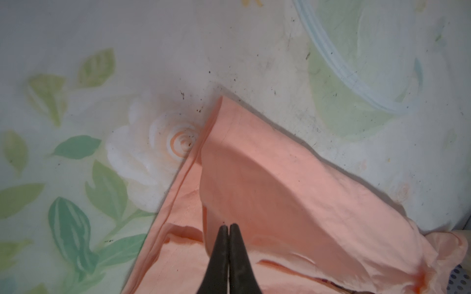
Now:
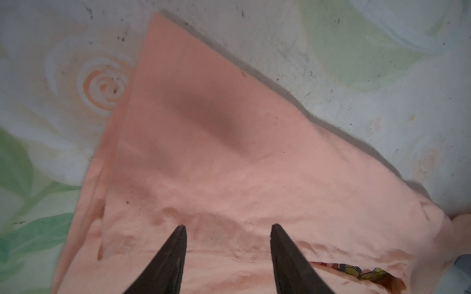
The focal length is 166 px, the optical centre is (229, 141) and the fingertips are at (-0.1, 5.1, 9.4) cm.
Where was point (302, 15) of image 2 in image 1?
[312, 92]
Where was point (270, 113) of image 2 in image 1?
[292, 154]
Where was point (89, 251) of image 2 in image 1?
[158, 265]
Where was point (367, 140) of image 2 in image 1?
[357, 175]
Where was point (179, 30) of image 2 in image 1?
[235, 104]
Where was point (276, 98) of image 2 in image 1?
[295, 144]
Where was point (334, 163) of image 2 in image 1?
[335, 192]
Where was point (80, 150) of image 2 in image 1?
[160, 186]
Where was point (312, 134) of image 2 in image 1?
[319, 168]
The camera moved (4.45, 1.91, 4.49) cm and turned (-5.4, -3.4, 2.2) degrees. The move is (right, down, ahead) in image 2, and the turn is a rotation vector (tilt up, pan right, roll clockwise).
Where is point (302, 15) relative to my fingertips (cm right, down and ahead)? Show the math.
Same point in image 1: (312, 92)
Lens distortion: small
With the camera's turn undone = (312, 92) rotated by (5.4, 3.4, -2.2) degrees = (325, 69)
Disparity in y = 69 - 15 = 54 px
Pixels from centre = 69 - 141 = -72 px
Depth = (focal length * move down - pixels from centre * move ahead) / disparity = (166 * 1.91 - (-72) * 4.49) / 54 = (317.06 - (-323.28)) / 54 = 640.34 / 54 = 11.9 cm
Right of the camera ≈ 5.3 cm
Down from the camera ≈ -8.5 cm
From the fingertips = (right, down, depth) - fingertips = (5.3, -8.5, 11.9) - (-0.1, 5.1, 9.4) = (5.4, -13.6, 2.5) cm
Between the fingers? no
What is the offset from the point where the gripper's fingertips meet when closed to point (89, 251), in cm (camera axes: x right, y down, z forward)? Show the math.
Same point in image 1: (158, 265)
Lens distortion: small
With the camera's turn undone = (158, 265) rotated by (5.4, 3.4, -2.2) degrees = (177, 242)
Disparity in x = 177 - 89 = 88 px
Pixels from centre = 177 - 229 = -52 px
Depth = (focal length * move right - pixels from centre * move ahead) / disparity = (166 * 4.45 - (-52) * 4.49) / 88 = (738.7 - (-233.48)) / 88 = 972.18 / 88 = 11.0 cm
Right of the camera ≈ -9.3 cm
Down from the camera ≈ 6.9 cm
From the fingertips = (right, down, depth) - fingertips = (-9.3, 6.9, 11.0) - (-0.1, 5.1, 9.4) = (-9.2, 1.8, 1.6) cm
Between the fingers? no
